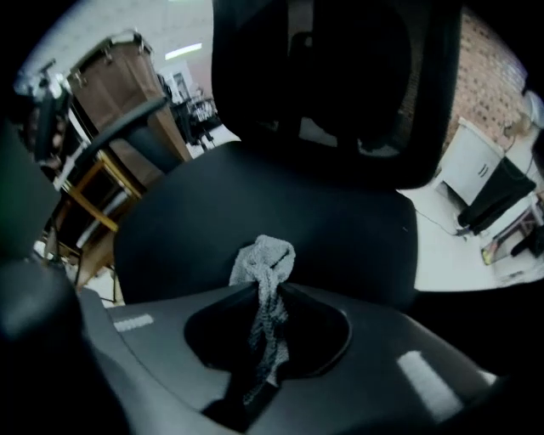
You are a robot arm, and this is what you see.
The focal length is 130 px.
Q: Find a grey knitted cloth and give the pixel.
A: <265, 259>
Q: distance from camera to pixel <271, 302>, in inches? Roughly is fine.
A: 4 inches
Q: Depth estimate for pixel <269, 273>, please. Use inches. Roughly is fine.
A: 4 inches
